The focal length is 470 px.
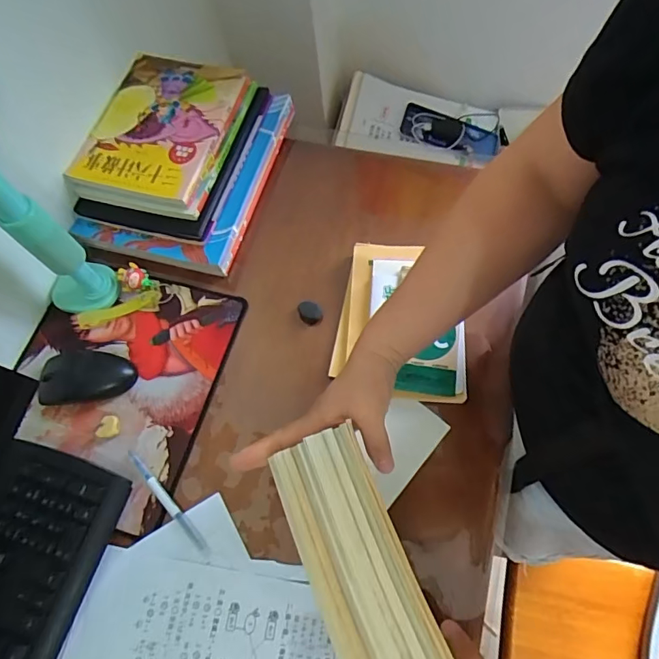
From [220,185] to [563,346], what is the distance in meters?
0.44

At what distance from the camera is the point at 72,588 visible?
442 mm

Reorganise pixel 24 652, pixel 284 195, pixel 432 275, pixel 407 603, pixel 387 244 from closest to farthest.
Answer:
pixel 407 603
pixel 432 275
pixel 24 652
pixel 387 244
pixel 284 195

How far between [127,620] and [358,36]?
879 mm

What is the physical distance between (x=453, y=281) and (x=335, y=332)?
0.684 feet

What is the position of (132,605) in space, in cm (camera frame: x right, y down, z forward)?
(-19.2, 26.9, 45.5)

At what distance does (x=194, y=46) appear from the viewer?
2.748 feet

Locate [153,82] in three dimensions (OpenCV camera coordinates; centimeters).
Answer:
(-23.0, -32.2, 61.0)

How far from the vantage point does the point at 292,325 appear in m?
0.57

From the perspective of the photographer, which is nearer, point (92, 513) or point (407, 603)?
point (407, 603)

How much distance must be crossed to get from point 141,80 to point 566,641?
0.99 meters

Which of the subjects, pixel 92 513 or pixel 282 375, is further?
pixel 282 375

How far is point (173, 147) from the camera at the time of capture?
572mm

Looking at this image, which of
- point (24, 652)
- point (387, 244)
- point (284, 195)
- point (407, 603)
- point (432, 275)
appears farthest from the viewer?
point (284, 195)

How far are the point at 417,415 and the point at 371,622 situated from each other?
23.9cm

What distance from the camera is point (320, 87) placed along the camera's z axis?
3.144 feet

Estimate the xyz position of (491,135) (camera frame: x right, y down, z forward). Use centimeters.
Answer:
(34.0, -40.7, 97.9)

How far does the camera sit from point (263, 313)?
0.57 m

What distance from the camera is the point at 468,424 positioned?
19.78 inches

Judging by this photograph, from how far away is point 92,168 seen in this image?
56.7 cm

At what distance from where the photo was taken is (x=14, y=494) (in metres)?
0.47

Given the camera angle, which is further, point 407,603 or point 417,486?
point 417,486

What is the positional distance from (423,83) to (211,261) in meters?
0.64
